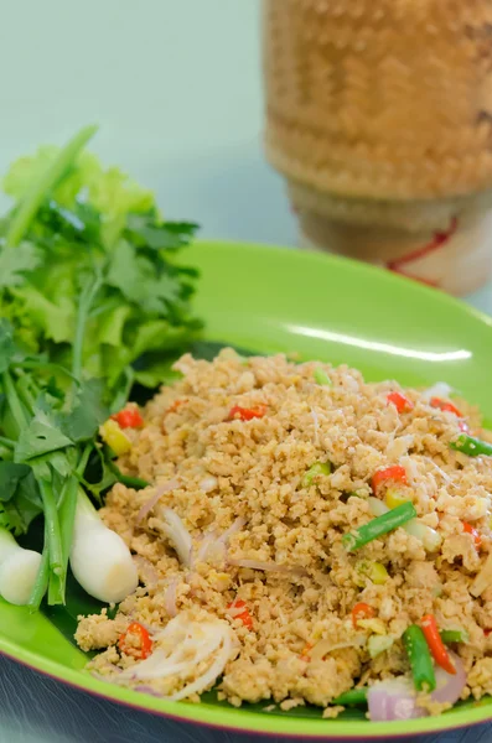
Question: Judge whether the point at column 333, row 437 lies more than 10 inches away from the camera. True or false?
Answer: True

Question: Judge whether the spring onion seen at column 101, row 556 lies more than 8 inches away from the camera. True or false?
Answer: True

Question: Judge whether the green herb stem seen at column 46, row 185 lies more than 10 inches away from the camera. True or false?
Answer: True

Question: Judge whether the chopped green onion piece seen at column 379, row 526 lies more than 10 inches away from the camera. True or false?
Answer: True

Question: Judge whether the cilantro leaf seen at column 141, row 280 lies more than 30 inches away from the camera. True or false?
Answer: False

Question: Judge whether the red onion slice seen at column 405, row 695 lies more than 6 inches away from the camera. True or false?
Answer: True

